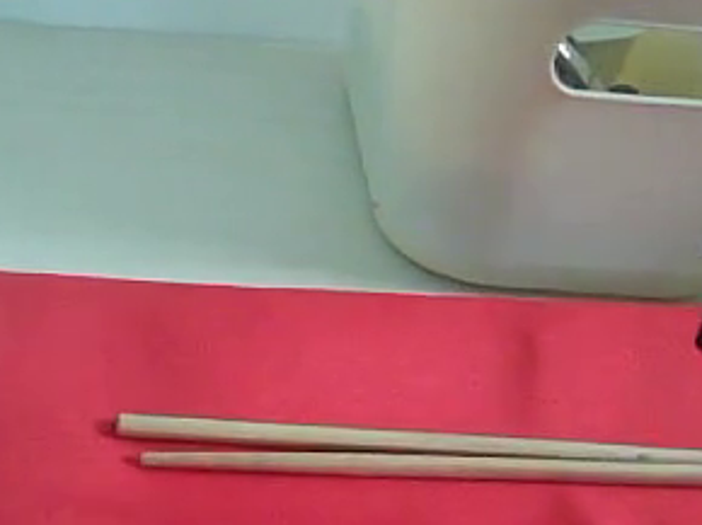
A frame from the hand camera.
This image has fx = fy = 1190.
Compute the depth of the chopsticks at (480, 451) in camera coordinates. I need it in centimetres. Round it. 39
Estimate how far from the lens the surface at (623, 269) is. I need it in centimetres. Round it. 49
Range to the surface at (524, 485)? I need it in centimetres. Round it. 38
Give me the depth of the surface at (122, 245). I need it in centimetres. Round it. 48
How far are the chopsticks at (480, 451) and the surface at (216, 156) from each other? I need it in centimetres. Round it. 22
50 cm — is the surface at (313, 332) closer than that to the camera? yes
